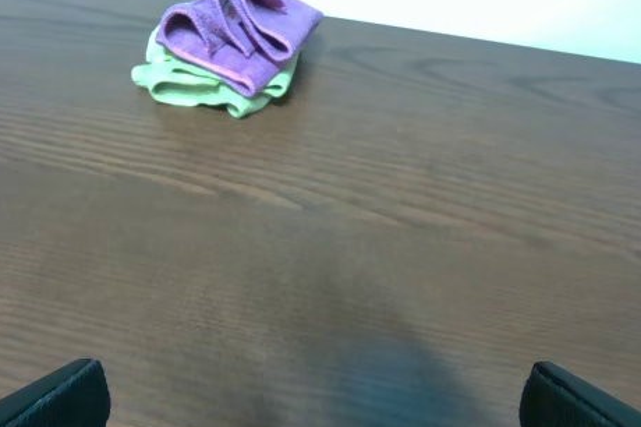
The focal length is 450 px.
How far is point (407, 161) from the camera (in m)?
0.37
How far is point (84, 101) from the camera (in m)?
0.39
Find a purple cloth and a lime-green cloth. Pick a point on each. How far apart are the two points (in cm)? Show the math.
Purple cloth: pixel (238, 31), depth ≈ 36.2 cm
Lime-green cloth: pixel (183, 85), depth ≈ 37.8 cm
Offset in the image plane ≈ 6.3 cm
Depth offset = 37.8 - 36.2 = 1.6 cm
Total distance = √(offset in the image plane² + depth offset²) = √(6.3² + 1.6²) = 6.5 cm
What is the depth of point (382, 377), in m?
0.24
